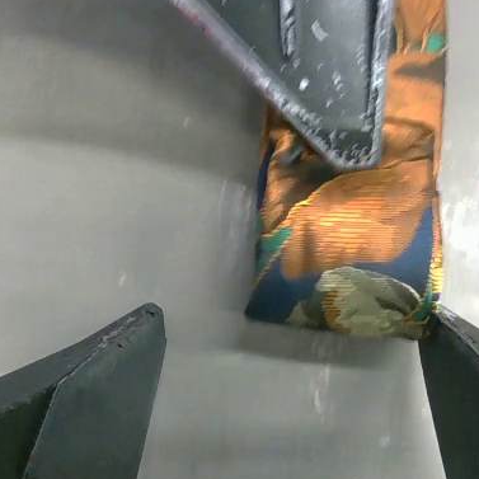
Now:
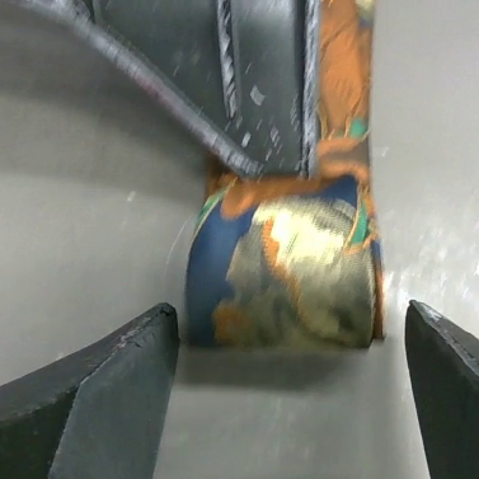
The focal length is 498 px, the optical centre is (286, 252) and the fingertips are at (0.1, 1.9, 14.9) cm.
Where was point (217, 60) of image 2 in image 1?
out of view
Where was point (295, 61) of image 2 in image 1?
out of view
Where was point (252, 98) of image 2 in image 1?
[313, 32]
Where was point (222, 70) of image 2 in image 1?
out of view
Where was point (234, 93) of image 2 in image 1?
[292, 27]
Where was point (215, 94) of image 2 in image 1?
[270, 27]
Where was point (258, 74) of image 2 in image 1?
[322, 2]
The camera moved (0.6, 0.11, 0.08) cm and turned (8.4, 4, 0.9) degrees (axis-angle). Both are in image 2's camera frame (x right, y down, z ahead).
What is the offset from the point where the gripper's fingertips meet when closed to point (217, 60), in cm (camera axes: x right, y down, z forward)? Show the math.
Same point in image 1: out of view, so can't triangulate
Estimated depth ≈ 13.0 cm
Right of the camera = (x - centre x) × depth / focal length = (217 - 286) × 13.0 / 498 = -1.8 cm
Down from the camera = (y - centre y) × depth / focal length = (60 - 252) × 13.0 / 498 = -5.0 cm
From the fingertips = (right, down, depth) - fingertips = (-1.8, -5.0, 13.0) - (0.1, 1.9, 14.9) = (-1.9, -6.9, -1.9) cm
Would the fingertips close on that exact spot? no
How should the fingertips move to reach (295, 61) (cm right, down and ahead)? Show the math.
Same point in image 1: out of view, so can't triangulate
Estimated depth ≈ 13.2 cm
Right of the camera = (x - centre x) × depth / focal length = (295 - 286) × 13.2 / 498 = 0.2 cm
Down from the camera = (y - centre y) × depth / focal length = (61 - 252) × 13.2 / 498 = -5.1 cm
From the fingertips = (right, down, depth) - fingertips = (0.2, -5.1, 13.2) - (0.1, 1.9, 14.9) = (0.1, -7.0, -1.7) cm
Would the fingertips close on that exact spot? no
